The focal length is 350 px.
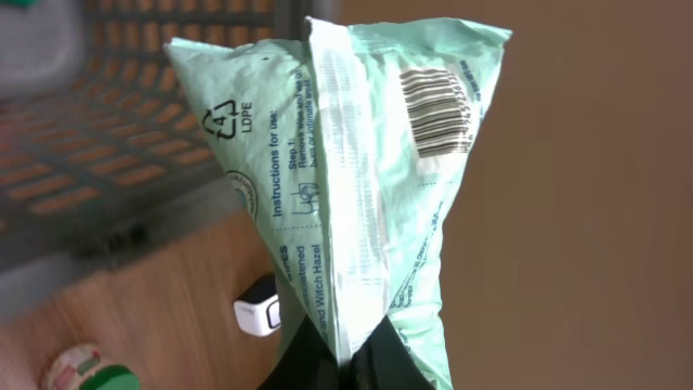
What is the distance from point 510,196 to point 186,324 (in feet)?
1.744

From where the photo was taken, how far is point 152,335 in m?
0.510

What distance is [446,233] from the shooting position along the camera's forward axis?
54.7 cm

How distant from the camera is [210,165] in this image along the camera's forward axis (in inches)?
7.61

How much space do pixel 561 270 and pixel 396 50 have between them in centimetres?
48.9

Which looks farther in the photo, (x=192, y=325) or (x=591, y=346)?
(x=192, y=325)

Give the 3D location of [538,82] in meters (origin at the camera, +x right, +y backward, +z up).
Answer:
(0.219, -0.400, 0.129)

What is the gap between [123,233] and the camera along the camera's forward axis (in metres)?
0.150

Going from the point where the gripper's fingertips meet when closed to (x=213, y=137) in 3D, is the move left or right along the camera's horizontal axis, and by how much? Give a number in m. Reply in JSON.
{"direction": "left", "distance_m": 0.029}

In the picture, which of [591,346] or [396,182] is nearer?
[396,182]

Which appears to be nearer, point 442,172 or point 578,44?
point 442,172

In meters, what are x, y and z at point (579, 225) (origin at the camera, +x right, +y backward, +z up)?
(0.293, -0.439, -0.038)

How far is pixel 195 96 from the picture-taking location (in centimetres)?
8.1

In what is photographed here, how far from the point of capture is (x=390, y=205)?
3.11 inches

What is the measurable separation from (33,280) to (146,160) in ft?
0.275

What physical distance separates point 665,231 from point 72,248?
21.06 inches

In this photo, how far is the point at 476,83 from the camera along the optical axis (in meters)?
0.092

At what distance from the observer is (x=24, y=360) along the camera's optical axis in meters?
0.374

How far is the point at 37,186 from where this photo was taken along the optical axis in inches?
6.78

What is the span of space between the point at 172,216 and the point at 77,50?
0.812 feet

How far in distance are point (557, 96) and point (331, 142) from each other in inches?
16.22

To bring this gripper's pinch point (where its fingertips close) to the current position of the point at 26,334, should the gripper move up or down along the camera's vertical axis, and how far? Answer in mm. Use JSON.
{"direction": "down", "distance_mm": 113}

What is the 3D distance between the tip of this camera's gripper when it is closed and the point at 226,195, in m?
0.115

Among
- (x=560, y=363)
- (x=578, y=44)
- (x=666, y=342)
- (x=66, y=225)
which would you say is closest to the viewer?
(x=66, y=225)

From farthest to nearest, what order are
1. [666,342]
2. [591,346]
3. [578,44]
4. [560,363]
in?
[560,363] → [591,346] → [666,342] → [578,44]

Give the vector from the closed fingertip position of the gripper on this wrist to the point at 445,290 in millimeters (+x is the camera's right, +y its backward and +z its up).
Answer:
(167, -499, -128)

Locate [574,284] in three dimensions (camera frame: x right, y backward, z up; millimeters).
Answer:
(308, -473, -120)
